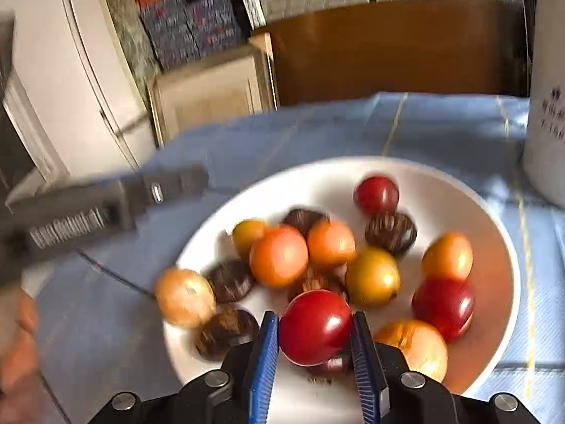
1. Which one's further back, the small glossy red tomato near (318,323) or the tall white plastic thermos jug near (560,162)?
the tall white plastic thermos jug
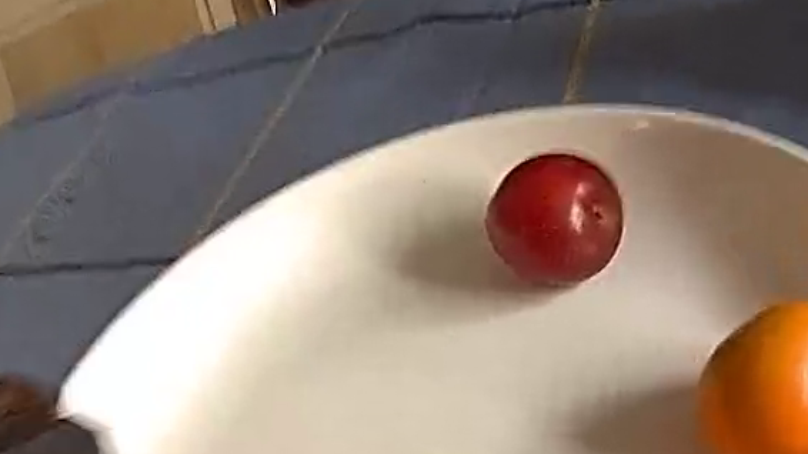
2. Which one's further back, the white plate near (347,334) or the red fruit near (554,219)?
the white plate
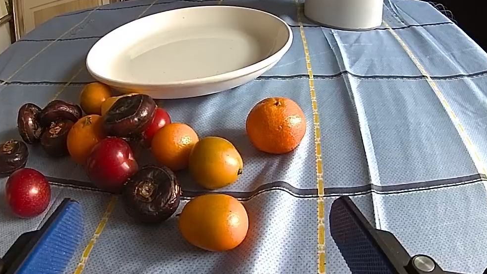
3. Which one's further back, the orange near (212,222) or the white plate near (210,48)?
the white plate
